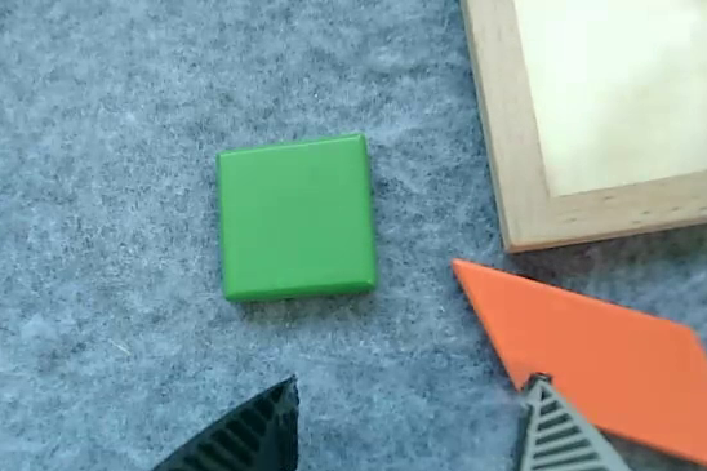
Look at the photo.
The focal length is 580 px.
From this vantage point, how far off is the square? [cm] 12.9 centimetres.
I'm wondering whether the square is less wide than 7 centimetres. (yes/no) Yes.
